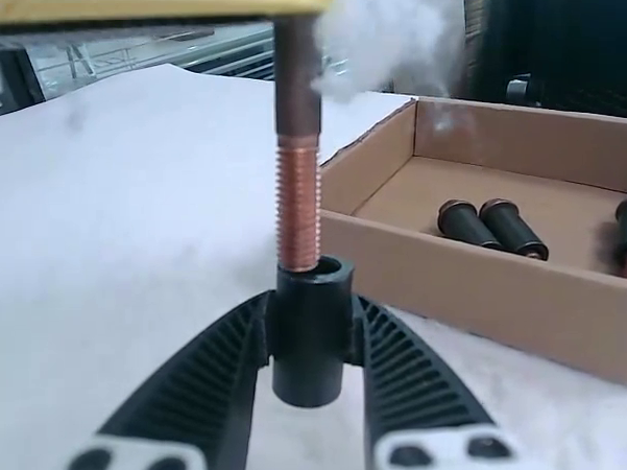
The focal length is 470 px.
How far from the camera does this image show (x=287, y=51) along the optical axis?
0.305 ft

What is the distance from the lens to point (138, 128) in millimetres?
456

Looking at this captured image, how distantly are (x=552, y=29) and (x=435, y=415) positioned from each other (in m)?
0.67

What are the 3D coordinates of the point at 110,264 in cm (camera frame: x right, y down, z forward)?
(-11.1, 1.6, 26.1)

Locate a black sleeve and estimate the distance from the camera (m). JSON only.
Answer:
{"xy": [312, 336], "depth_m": 0.116}

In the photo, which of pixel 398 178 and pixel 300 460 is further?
pixel 398 178

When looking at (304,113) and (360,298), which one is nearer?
(304,113)

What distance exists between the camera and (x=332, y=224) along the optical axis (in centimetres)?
19.5

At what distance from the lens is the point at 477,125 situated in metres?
0.29

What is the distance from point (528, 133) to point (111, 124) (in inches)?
15.29

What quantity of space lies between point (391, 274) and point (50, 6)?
0.15 m

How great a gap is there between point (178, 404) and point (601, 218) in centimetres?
23.7

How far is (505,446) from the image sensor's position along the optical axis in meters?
0.07

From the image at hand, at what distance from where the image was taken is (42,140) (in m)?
0.46

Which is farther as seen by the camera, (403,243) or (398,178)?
(398,178)

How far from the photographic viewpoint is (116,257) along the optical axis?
0.27m

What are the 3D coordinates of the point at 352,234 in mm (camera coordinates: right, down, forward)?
(16, 0, 192)

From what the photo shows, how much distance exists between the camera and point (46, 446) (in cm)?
16.8
